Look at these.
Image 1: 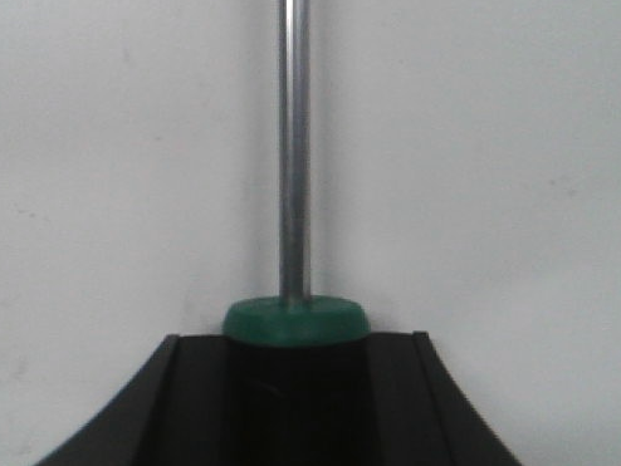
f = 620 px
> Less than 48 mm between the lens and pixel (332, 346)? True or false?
False
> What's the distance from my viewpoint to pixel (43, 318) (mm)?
128 mm
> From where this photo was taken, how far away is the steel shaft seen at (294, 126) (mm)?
118 mm
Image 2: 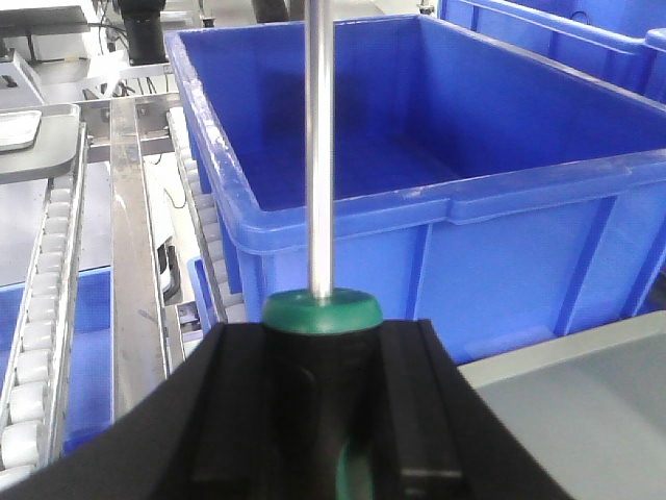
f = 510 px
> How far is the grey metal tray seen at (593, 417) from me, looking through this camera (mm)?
357 mm
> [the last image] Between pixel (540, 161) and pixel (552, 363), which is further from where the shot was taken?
Pixel (540, 161)
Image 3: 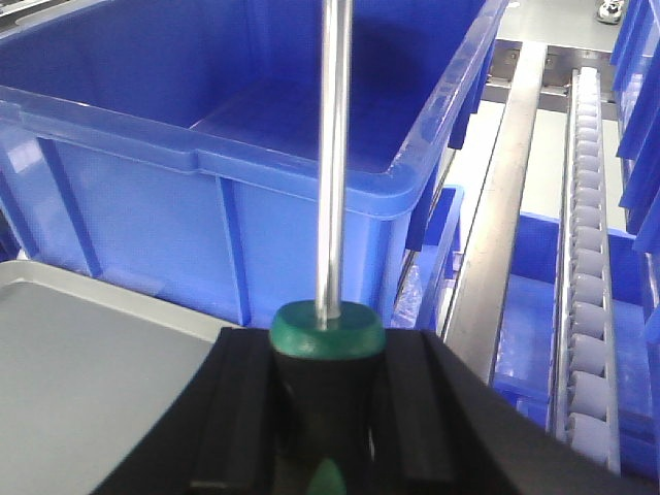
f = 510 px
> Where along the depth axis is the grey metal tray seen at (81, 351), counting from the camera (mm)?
372 mm
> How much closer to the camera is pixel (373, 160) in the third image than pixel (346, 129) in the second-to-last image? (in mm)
155 mm
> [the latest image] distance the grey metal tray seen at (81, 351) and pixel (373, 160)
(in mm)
370 mm
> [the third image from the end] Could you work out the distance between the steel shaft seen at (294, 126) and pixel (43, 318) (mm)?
65 mm
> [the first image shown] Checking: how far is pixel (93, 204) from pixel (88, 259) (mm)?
11 mm
